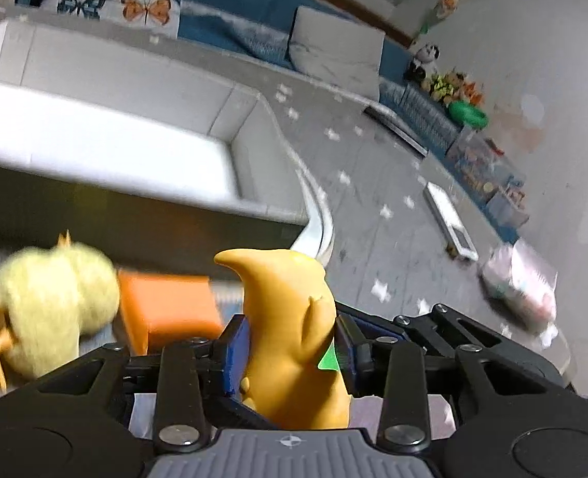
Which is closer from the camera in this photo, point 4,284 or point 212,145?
point 4,284

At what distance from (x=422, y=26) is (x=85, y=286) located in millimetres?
3073

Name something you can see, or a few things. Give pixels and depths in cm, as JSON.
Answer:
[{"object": "fluffy yellow plush chick", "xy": [51, 308], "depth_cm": 14.9}, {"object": "yellow rubber dinosaur-like toy", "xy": [285, 297], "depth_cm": 15.0}, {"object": "grey star-patterned cloth", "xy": [368, 188], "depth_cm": 52.0}, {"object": "white open cardboard box", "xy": [124, 69], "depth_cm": 31.5}, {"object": "orange block", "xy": [168, 308], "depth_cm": 21.3}]

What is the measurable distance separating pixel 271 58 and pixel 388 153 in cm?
143.7

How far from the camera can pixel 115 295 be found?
193 mm

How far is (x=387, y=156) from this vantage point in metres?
0.65

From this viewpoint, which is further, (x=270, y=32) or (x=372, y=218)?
(x=270, y=32)

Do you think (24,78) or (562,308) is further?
(562,308)

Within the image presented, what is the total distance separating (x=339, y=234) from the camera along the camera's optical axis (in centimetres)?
40.4

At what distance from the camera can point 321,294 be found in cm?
15.6

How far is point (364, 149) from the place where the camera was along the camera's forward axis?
2.017ft

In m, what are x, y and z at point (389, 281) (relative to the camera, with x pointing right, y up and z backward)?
(0.100, -0.044, -0.394)

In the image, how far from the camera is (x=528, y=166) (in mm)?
1930

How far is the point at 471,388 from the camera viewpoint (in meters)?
0.07

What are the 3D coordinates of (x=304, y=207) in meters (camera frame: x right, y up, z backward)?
(0.008, 0.022, -0.271)

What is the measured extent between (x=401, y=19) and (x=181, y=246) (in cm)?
317.6

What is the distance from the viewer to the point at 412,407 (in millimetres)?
69

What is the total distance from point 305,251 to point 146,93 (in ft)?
0.72
